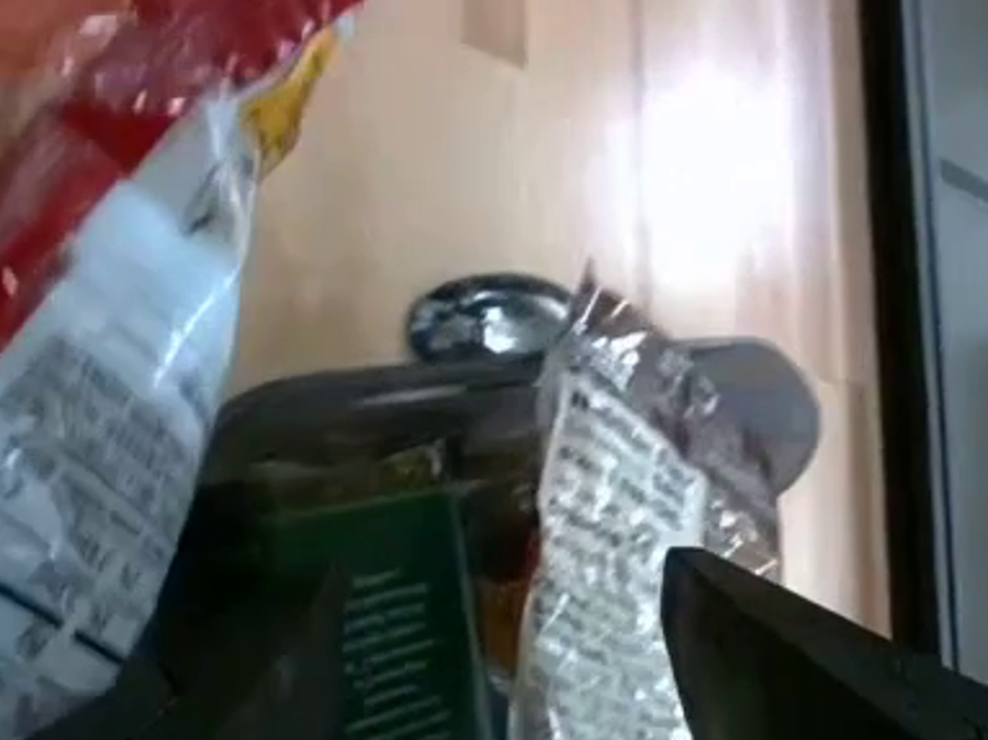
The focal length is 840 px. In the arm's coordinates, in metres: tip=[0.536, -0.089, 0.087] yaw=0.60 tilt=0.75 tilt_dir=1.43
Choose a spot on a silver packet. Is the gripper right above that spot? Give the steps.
Silver packet: at (615, 563)
Spot straight below the gripper: (500, 600)
Gap right in the picture ~ 0.021 m
Gap up in the picture ~ 0.005 m
Picture right, in the arm's axes = (cos(yaw), sin(yaw)) = (cos(0.60), sin(0.60)) = (0.825, 0.565)
Picture up, in the arm's axes = (-sin(yaw), cos(yaw)) = (-0.565, 0.825)
Move = gap right * picture right + gap up * picture up = 0.021 * (0.825, 0.565) + 0.005 * (-0.565, 0.825) = (0.015, 0.016) m
Target = tip + move = (0.536, -0.089) + (0.015, 0.016) = (0.551, -0.073) m
Length of the move = sqrt(0.015**2 + 0.016**2) = 0.022 m
Lined up (within 0.02 m)? 0.022 >= 0.02, so no
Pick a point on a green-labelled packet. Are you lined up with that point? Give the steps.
Green-labelled packet: at (393, 669)
Spot straight below the gripper: (500, 600)
Gap right in the picture ~ 0.005 m (measured parallel to the ground, though from here the point appears left of the landing spot)
Gap up in the picture ~ -0.012 m
Picture right, in the arm's axes = (cos(yaw), sin(yaw)) = (cos(0.60), sin(0.60)) = (0.825, 0.565)
Picture up, in the arm's axes = (-sin(yaw), cos(yaw)) = (-0.565, 0.825)
Move = gap right * picture right + gap up * picture up = 0.005 * (0.825, 0.565) + (-0.012) * (-0.565, 0.825) = (0.011, -0.007) m
Target = tip + move = (0.536, -0.089) + (0.011, -0.007) = (0.547, -0.096) m
Length of the move = sqrt(0.011**2 + (-0.007)**2) = 0.013 m
Lined up (within 0.02 m)? 0.013 < 0.02, so yes
